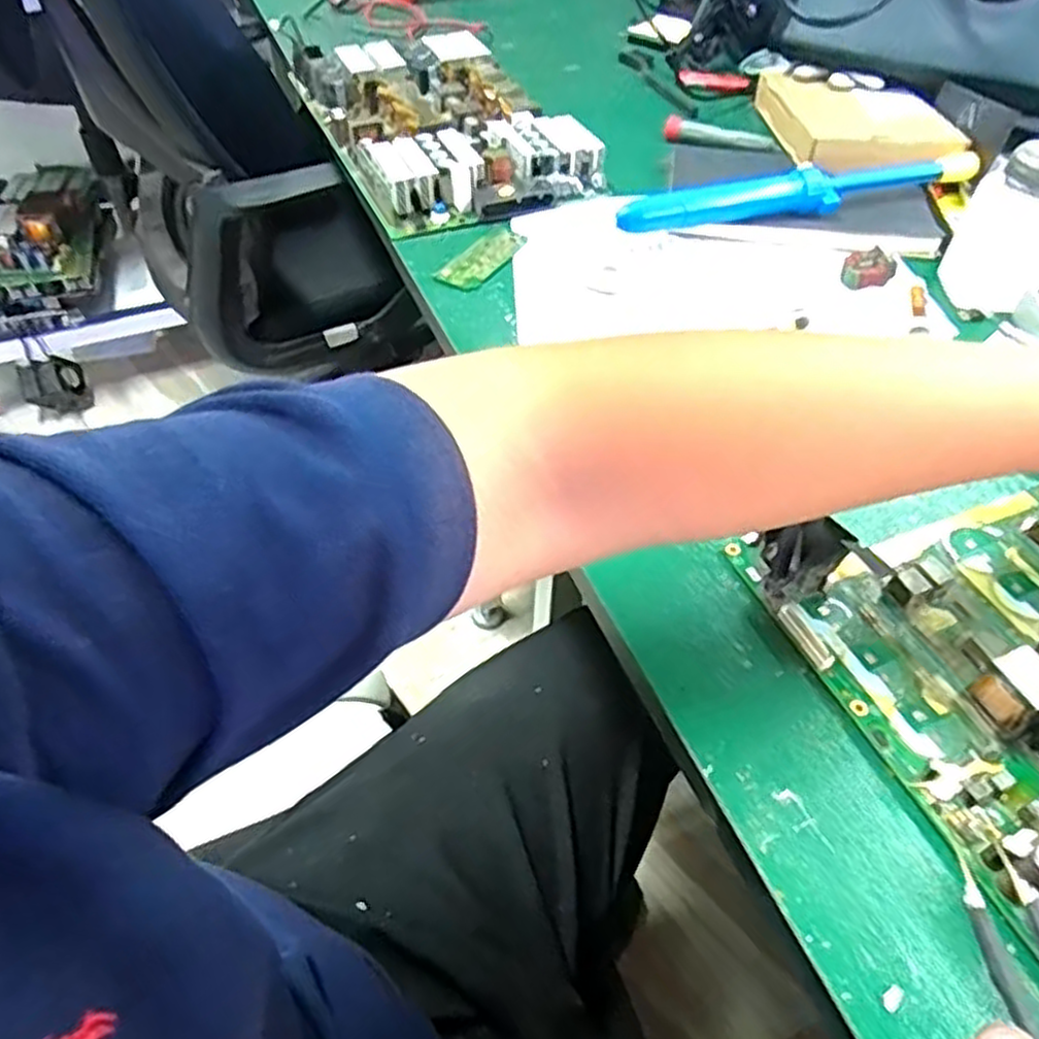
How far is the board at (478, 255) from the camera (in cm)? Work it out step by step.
Edge pixels: (449, 287), (515, 233)
Real size ≈ 6.6 cm
Size in the image = √((515 - 449)² + (287 - 233)²) = 85 px
Focal length ≈ 770 px
Distance from the camera = focal length × real size / size in the image = 770 × 6.6 / 85 = 59.8 cm
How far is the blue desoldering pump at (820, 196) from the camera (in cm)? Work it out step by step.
Edge pixels: (616, 212), (975, 176)
Real size ≈ 28.6 cm
Size in the image = √((975 - 616)² + (212 - 176)²) = 361 px
Distance from the camera = focal length × real size / size in the image = 770 × 28.6 / 361 = 61.0 cm
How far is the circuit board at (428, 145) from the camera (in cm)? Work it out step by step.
Edge pixels: (293, 42), (605, 185)
Real size ≈ 32.4 cm
Size in the image = √((605 - 293)² + (185 - 42)²) = 343 px
Distance from the camera = focal length × real size / size in the image = 770 × 32.4 / 343 = 72.7 cm
